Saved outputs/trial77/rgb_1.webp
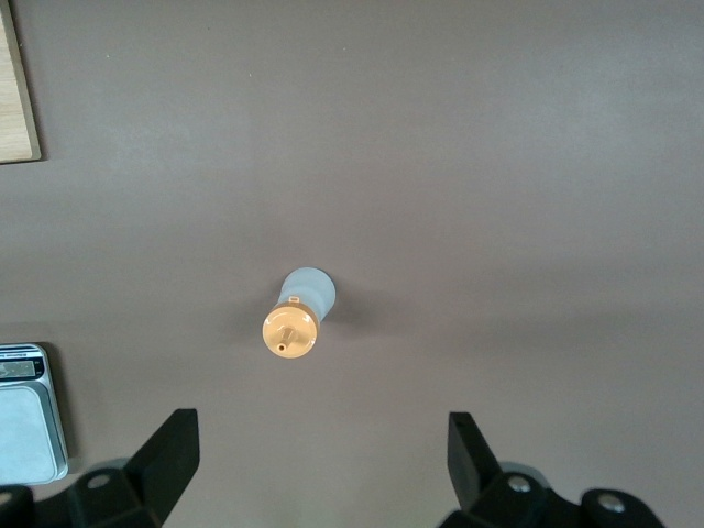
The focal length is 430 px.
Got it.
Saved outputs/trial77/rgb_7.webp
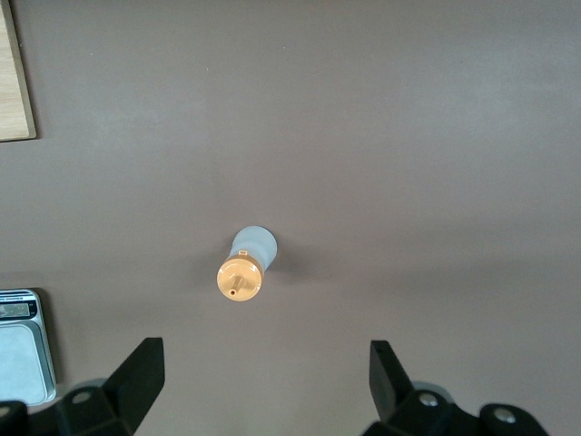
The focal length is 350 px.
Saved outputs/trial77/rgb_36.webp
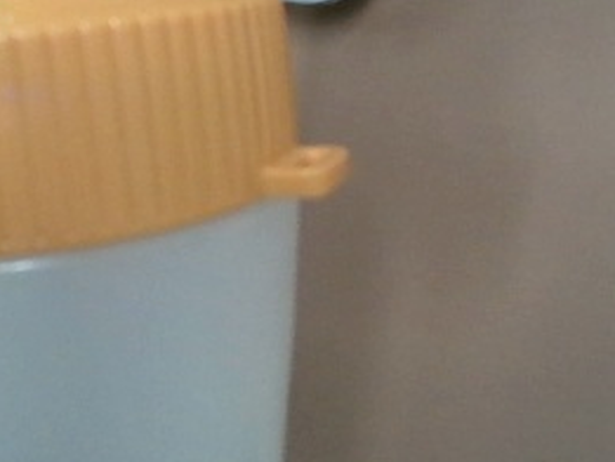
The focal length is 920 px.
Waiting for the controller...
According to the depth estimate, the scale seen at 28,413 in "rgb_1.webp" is 568 millimetres from the camera.
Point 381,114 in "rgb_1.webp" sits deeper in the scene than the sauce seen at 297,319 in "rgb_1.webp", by 116 millimetres.
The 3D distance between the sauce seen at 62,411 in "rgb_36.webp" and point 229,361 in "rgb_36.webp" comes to 18 millimetres.
